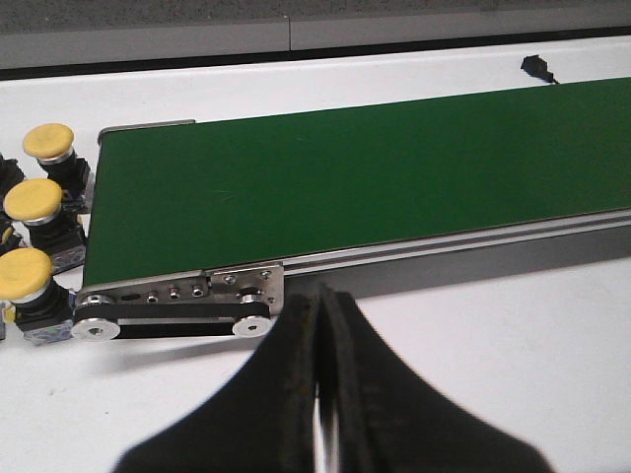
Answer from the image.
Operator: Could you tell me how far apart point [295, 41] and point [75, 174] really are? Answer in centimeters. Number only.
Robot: 30.0
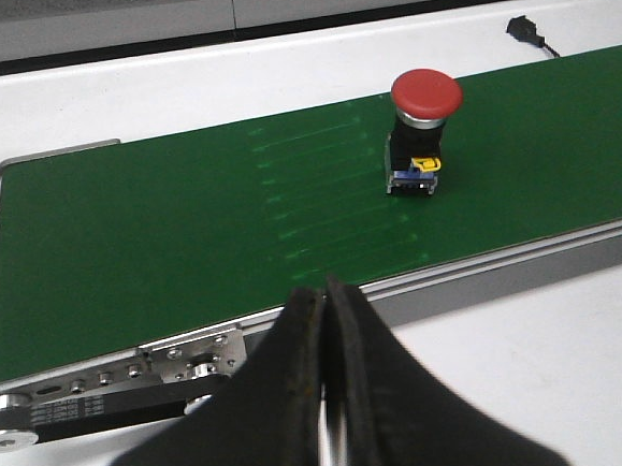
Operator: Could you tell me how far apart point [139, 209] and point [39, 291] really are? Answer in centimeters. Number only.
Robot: 7.1
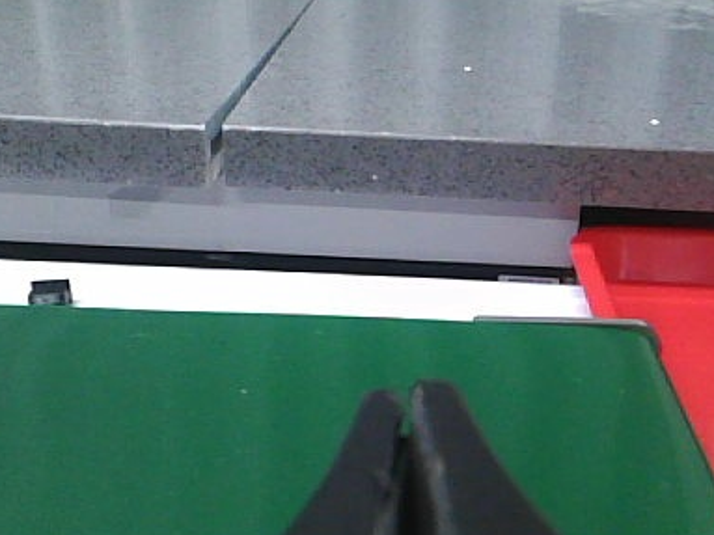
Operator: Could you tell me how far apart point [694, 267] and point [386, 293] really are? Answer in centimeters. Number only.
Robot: 18.7
